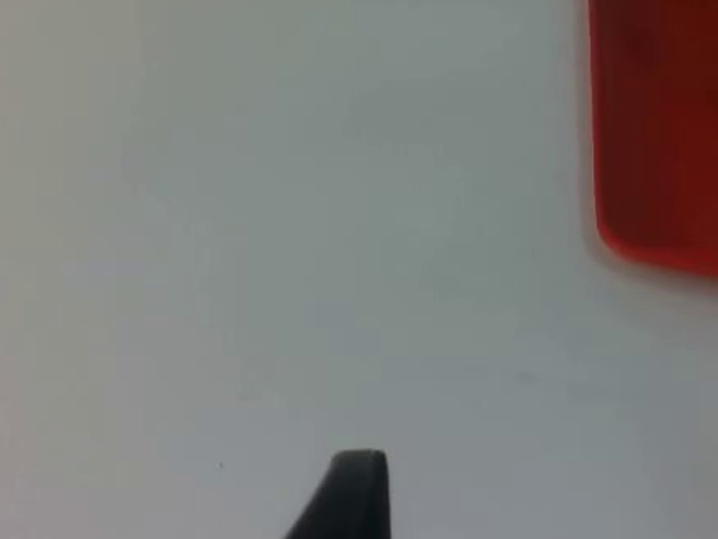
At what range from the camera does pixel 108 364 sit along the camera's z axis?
48.4 cm

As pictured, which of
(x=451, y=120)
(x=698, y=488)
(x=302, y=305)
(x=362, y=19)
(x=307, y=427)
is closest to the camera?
(x=698, y=488)

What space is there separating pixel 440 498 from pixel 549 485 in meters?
0.046

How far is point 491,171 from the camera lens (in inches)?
21.07

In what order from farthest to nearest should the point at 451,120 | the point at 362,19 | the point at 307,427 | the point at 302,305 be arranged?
the point at 362,19 > the point at 451,120 > the point at 302,305 > the point at 307,427

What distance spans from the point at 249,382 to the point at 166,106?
197mm

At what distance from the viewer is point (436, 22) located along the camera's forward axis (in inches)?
24.26

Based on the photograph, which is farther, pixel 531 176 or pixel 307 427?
pixel 531 176

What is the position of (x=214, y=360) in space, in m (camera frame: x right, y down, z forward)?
(-0.067, 0.042, 0.479)

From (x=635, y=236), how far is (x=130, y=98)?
0.982ft

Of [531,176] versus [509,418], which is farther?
[531,176]

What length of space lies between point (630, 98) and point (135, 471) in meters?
0.324

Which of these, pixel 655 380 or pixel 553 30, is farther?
pixel 553 30

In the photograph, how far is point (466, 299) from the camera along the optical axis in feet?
1.593

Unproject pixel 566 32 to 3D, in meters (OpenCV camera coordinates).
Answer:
(0.124, -0.142, 0.599)

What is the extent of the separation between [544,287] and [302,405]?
129 millimetres

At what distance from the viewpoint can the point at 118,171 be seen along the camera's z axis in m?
0.561

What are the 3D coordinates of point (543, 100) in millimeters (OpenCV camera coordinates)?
(104, -95, 565)

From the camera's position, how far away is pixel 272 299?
49.7 centimetres

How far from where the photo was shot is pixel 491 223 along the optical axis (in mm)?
513

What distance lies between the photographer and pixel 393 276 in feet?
1.636

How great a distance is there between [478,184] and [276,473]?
187mm

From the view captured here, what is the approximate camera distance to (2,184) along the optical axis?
0.562 metres
